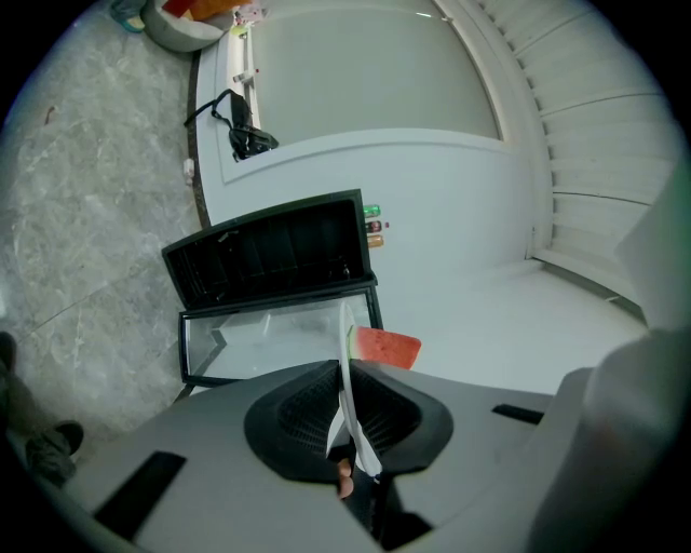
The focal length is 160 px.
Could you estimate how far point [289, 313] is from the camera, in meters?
Roughly 0.977 meters.

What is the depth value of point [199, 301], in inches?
Roughly 28.9 inches.

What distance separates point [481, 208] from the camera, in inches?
Roughly 34.8 inches.

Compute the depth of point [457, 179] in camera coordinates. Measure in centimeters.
Roughly 83.4 centimeters.

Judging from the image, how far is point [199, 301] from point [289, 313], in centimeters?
Roughly 54.3 centimeters.

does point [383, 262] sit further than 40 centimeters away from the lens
Yep.

